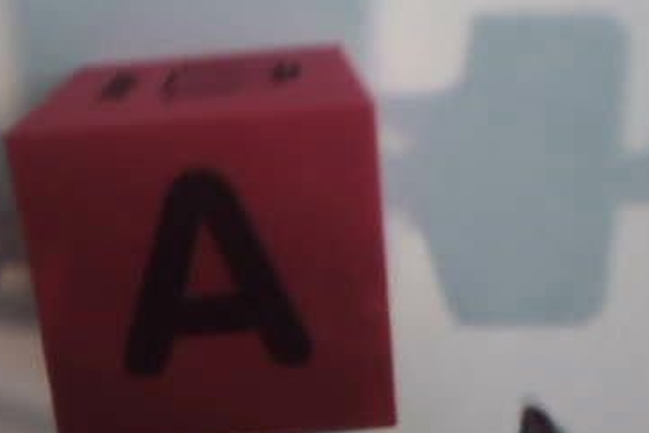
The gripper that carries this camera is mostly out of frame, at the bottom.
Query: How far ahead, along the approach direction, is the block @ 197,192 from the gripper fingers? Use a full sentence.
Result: Counting only the direction the gripper points, the block @ 197,192 is ahead of the jaw tips by 25 millimeters.
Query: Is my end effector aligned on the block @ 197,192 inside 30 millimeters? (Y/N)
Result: Y
